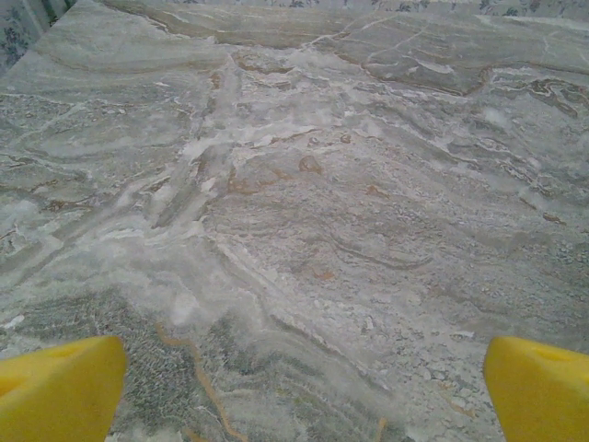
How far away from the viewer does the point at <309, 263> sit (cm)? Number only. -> 17.7
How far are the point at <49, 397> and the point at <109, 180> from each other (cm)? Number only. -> 16.4
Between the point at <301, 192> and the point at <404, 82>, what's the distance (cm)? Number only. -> 14.0
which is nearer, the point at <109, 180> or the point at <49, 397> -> point at <49, 397>
